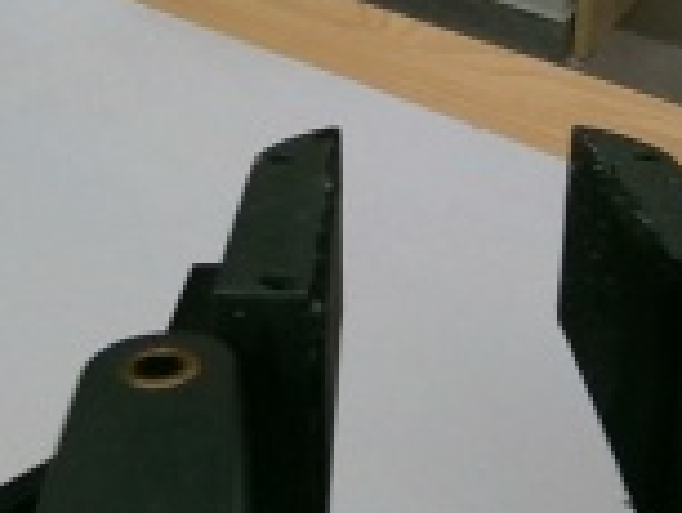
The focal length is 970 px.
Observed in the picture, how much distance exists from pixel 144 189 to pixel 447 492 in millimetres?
182

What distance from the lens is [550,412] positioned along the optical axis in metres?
0.307

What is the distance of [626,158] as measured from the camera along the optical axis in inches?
3.84

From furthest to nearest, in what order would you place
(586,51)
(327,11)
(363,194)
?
1. (586,51)
2. (327,11)
3. (363,194)

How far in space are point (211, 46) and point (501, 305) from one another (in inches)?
8.59

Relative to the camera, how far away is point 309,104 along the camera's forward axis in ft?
1.434

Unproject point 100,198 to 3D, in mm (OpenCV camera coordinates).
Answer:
(-96, -24, 392)

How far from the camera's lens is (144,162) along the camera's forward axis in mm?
410

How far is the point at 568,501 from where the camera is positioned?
0.283m

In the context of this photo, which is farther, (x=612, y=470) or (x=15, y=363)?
(x=15, y=363)

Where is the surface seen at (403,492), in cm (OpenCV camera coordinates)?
(1.8, 6.7, 28.8)

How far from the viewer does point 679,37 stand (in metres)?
1.613

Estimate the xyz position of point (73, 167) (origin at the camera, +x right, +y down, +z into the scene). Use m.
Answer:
(-0.111, -0.038, 0.408)

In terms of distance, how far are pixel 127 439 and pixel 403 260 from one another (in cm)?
29.8

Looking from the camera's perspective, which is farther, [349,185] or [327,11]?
[327,11]

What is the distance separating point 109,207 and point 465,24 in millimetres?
1329

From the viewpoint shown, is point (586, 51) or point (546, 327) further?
point (586, 51)

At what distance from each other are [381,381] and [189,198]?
0.396 feet

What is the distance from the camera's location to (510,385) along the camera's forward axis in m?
0.315

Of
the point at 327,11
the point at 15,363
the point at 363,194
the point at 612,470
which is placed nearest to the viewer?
the point at 612,470

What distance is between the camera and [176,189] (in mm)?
395

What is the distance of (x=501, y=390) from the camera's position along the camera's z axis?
1.031 feet

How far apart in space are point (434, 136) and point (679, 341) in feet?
1.125
